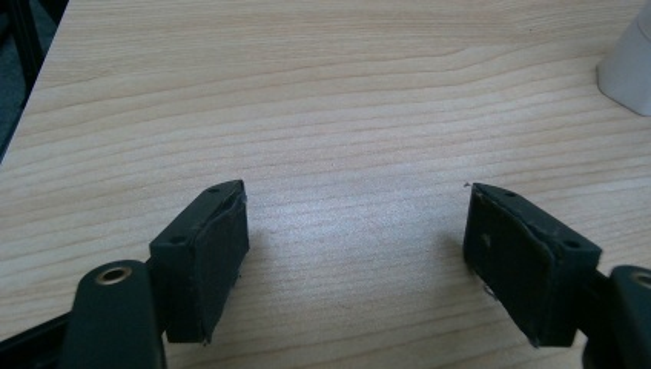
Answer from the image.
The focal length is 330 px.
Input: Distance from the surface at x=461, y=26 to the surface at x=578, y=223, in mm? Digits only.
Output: 104
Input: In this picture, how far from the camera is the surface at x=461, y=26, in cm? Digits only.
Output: 16.0
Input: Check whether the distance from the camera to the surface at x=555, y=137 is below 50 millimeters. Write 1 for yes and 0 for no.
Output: 0
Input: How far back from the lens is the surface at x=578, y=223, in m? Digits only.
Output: 0.110
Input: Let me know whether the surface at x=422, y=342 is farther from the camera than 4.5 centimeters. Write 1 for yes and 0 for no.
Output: 1
